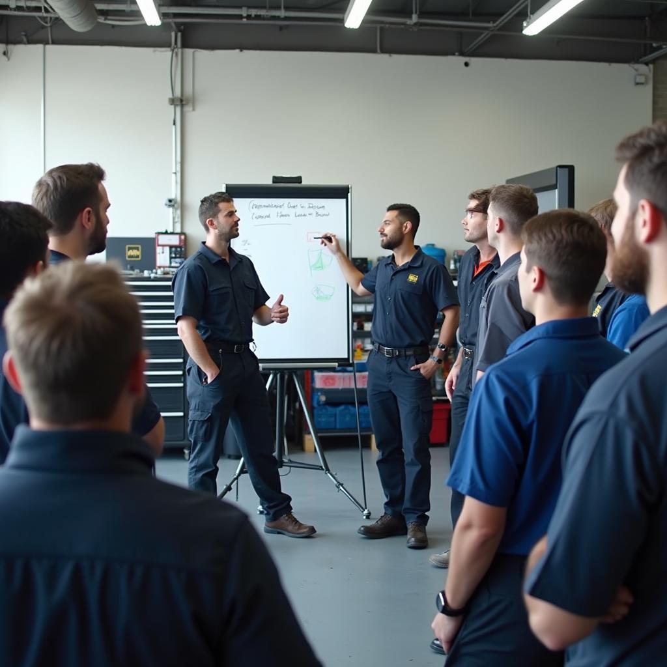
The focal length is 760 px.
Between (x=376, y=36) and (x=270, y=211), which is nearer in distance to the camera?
(x=270, y=211)

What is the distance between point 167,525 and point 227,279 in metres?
3.23

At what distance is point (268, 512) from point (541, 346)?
9.56ft

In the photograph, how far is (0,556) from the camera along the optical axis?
82 cm

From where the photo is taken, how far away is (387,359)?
4.18m

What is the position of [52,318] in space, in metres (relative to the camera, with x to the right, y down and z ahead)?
(-0.31, -0.02, 0.84)

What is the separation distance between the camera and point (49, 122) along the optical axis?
710 centimetres

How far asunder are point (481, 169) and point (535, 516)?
21.2 feet

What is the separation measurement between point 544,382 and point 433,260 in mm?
2808

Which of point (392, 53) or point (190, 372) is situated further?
point (392, 53)

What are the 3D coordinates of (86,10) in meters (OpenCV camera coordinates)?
(-2.04, -2.67, 6.27)

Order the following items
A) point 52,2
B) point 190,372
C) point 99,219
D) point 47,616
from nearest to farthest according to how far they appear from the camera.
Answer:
point 47,616
point 99,219
point 190,372
point 52,2

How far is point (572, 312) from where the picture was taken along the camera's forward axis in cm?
162

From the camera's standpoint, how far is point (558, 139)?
7684mm

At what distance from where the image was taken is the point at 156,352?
248 inches

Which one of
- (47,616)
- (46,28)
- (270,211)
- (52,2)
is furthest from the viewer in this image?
(46,28)

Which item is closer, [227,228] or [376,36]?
[227,228]

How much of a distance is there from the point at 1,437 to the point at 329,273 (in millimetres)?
3250

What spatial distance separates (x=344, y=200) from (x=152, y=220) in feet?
10.3

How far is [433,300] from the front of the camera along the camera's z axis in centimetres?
428

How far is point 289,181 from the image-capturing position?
4.72 meters

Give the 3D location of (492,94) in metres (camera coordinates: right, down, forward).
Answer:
(1.60, -2.40, 7.61)

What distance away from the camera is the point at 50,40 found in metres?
7.11
